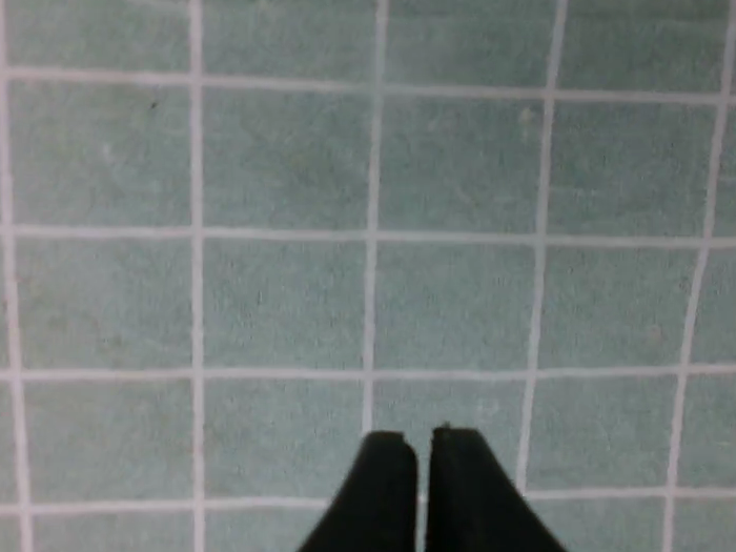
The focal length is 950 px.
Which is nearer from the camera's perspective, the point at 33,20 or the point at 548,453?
the point at 33,20

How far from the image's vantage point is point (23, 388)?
0.862 ft

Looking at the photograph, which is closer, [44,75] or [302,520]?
[44,75]

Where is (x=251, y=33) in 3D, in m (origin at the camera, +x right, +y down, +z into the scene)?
(-0.030, -0.063, 0.248)

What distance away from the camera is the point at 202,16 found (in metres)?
0.246

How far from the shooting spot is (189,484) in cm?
27.4

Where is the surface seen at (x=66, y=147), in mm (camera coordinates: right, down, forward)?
(-78, -33, 250)

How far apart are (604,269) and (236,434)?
11.6cm

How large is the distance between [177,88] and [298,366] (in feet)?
0.272

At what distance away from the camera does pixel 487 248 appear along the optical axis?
0.267 meters

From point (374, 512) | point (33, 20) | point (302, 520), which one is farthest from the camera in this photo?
point (302, 520)

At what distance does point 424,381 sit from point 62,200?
0.111 meters

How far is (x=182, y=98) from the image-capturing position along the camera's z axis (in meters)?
0.250

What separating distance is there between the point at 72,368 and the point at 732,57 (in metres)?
0.202

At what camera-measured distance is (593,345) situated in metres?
0.278

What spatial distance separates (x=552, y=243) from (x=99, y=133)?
0.127 m

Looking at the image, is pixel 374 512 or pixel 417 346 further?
pixel 417 346

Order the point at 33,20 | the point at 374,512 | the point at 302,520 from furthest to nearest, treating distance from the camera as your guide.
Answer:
the point at 302,520
the point at 33,20
the point at 374,512

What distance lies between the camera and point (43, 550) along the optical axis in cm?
27.4

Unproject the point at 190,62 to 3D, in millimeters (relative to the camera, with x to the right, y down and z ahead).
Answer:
(-46, -56, 248)

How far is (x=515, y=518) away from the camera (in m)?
0.092

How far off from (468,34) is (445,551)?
186mm

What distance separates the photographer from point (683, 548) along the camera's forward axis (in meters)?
0.298
